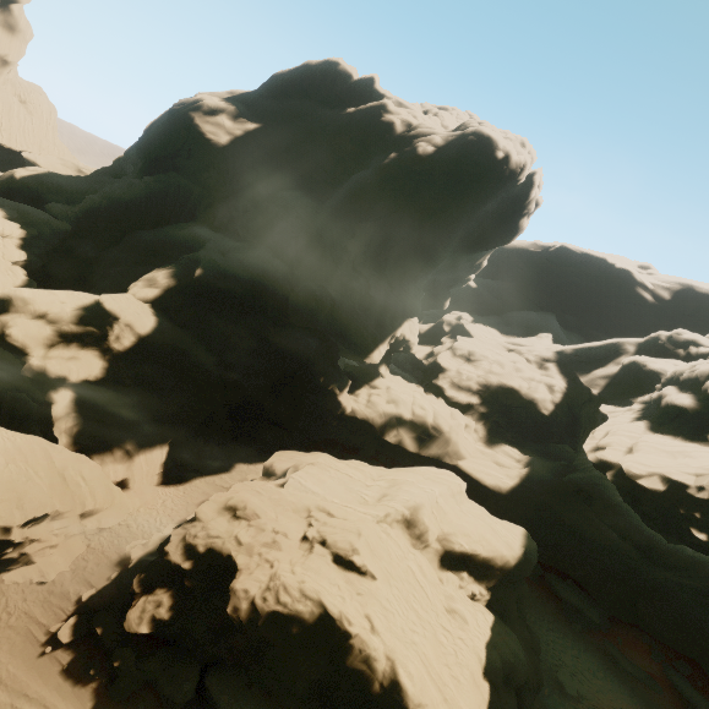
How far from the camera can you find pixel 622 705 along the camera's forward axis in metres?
25.0

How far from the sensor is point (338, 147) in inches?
1757

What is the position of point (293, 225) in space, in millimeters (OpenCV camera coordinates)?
(-6446, -13341, 40668)

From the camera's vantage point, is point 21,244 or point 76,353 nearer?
point 76,353

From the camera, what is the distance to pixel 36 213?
35.9 meters

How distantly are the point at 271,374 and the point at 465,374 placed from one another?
2322cm

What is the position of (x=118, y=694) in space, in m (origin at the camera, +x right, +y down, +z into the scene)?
(-9.50, 13.64, 15.07)

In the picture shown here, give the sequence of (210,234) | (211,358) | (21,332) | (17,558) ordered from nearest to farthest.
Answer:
(17,558) < (21,332) < (211,358) < (210,234)

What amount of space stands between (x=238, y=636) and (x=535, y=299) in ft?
215

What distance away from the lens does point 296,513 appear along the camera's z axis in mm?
20691

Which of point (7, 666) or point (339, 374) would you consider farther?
point (339, 374)

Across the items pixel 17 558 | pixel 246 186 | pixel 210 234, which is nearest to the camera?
pixel 17 558

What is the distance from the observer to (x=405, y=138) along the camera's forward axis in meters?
42.0

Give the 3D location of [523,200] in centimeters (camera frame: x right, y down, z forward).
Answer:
(1783, -1639, 4274)

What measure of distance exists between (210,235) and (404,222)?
19.1m

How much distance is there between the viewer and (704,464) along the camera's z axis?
21357mm

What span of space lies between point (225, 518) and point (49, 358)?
49.7 ft

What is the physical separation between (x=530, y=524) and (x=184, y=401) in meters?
29.8

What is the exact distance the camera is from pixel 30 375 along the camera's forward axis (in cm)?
2286

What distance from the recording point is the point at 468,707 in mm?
15173

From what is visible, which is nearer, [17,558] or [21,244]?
[17,558]

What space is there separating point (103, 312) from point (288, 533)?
19228 mm

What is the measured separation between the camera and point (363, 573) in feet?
57.3
